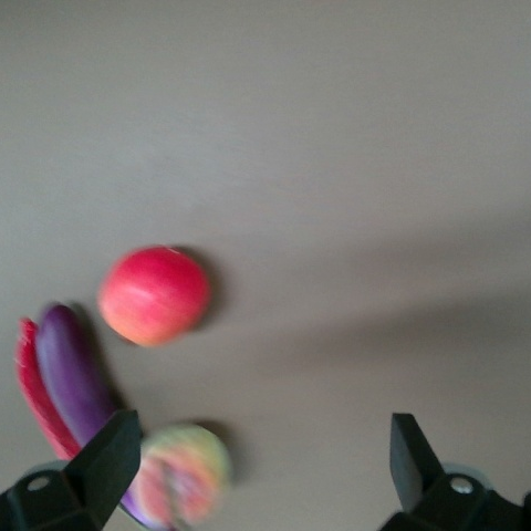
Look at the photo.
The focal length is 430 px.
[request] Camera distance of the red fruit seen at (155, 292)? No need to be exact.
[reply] 32 centimetres
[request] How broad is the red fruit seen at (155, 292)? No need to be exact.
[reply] 8 centimetres
